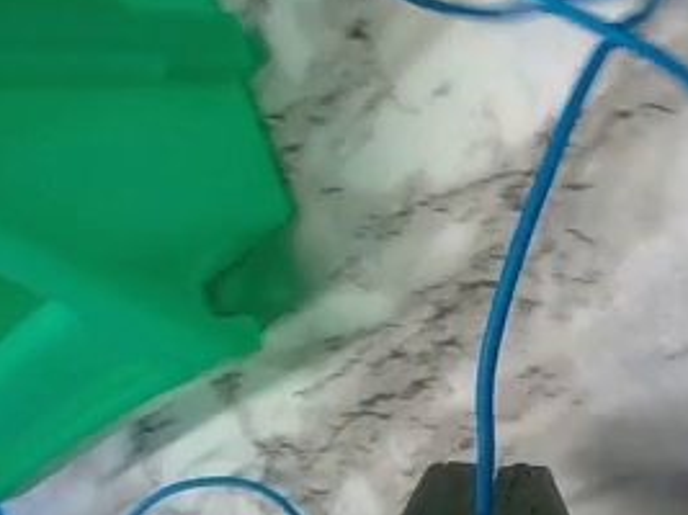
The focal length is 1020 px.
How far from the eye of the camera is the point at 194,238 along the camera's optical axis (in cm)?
18.0

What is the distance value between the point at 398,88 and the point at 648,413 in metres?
0.070

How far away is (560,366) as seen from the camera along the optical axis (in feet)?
0.516

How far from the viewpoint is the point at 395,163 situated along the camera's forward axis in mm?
179

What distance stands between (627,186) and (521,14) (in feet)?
0.103

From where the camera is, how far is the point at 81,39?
17.2 cm

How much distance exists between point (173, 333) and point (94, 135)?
35 millimetres

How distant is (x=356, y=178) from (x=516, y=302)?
4.1 centimetres

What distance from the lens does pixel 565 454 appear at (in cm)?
15.9

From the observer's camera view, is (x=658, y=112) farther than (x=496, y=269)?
No

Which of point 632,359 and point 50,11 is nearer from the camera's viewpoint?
point 632,359

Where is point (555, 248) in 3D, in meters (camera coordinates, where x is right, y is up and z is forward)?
(0.033, 0.002, 0.155)

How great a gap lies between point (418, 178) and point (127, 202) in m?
0.047

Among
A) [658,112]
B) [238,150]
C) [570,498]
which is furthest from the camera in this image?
[238,150]

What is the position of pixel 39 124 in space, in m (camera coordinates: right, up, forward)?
(-0.045, 0.020, 0.168)

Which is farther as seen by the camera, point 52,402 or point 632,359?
point 52,402

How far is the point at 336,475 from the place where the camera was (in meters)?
0.205

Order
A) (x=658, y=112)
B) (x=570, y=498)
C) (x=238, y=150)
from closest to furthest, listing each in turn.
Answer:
(x=658, y=112)
(x=570, y=498)
(x=238, y=150)

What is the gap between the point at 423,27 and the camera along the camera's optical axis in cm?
17.0

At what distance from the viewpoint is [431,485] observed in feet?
0.424

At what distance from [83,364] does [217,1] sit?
7.4 centimetres

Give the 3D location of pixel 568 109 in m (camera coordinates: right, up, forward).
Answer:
(0.033, 0.022, 0.149)

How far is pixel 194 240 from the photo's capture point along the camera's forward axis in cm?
18.0
